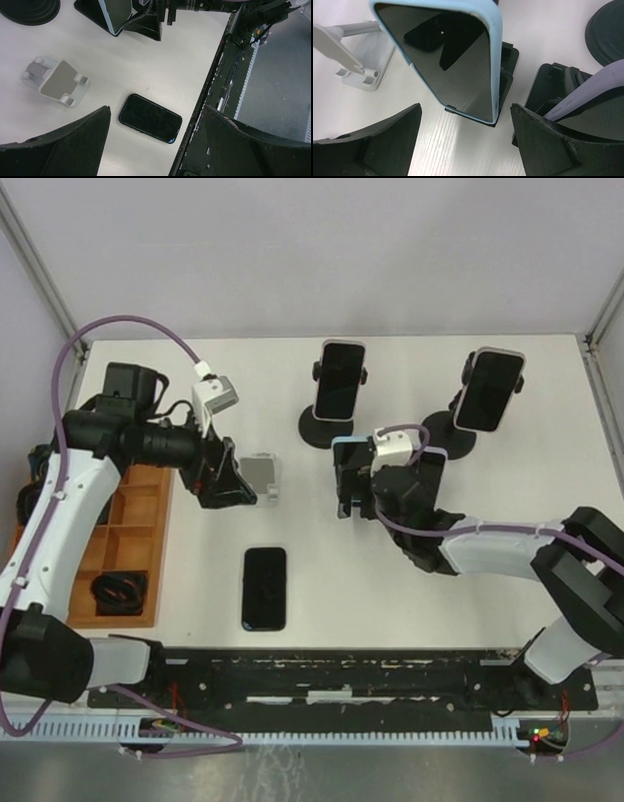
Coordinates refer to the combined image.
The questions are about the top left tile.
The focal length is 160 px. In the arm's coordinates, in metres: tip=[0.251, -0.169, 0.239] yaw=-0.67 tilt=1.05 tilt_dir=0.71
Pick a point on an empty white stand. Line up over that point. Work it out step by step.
Empty white stand: pixel (58, 82)
Spot straight below the gripper: (125, 109)
Gap right in the picture ~ -0.120 m
Gap up in the picture ~ 0.044 m
Picture right, in the arm's axes = (cos(yaw), sin(yaw)) = (cos(-0.67), sin(-0.67)) = (0.784, -0.621)
Picture up, in the arm's axes = (-sin(yaw), cos(yaw)) = (0.621, 0.784)
Move = gap right * picture right + gap up * picture up = -0.120 * (0.784, -0.621) + 0.044 * (0.621, 0.784) = (-0.067, 0.109) m
Goal = tip + move = (0.251, -0.169) + (-0.067, 0.109) = (0.184, -0.060) m
Length of the move = sqrt((-0.067)**2 + 0.109**2) = 0.128 m
Lined up before moving (within 0.02 m)? 0.128 >= 0.02, so no
